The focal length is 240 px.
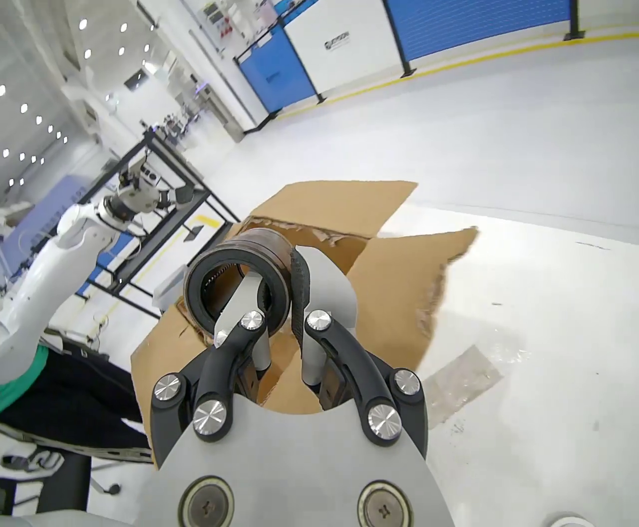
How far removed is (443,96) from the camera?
76.77 inches

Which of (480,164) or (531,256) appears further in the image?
(480,164)

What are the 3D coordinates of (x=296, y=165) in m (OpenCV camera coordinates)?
(-0.109, -1.013, 2.665)

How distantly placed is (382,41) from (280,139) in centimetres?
173.9

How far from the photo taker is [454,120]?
5.551 feet

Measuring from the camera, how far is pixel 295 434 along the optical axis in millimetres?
58

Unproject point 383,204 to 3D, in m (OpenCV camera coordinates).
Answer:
(0.100, -0.068, 0.310)

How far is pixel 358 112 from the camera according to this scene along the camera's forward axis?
2676 mm

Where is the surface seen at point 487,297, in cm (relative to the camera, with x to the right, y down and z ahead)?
(25.5, 5.7, 32.1)

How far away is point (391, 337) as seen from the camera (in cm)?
18.8

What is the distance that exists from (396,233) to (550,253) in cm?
23.8

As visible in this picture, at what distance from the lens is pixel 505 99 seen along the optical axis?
1511 millimetres

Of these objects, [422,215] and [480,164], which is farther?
[480,164]

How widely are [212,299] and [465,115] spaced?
221.5cm

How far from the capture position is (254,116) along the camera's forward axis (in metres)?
4.38

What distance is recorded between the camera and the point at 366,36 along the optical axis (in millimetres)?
2500

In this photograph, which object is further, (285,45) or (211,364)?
(285,45)

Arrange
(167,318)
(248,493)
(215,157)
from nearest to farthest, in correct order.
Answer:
1. (248,493)
2. (167,318)
3. (215,157)

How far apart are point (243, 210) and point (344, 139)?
129.9cm

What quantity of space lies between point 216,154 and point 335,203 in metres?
4.93

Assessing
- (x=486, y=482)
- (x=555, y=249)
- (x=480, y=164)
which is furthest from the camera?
(x=480, y=164)

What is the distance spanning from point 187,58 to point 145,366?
16.923 feet

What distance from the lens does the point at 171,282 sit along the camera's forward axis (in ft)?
4.70
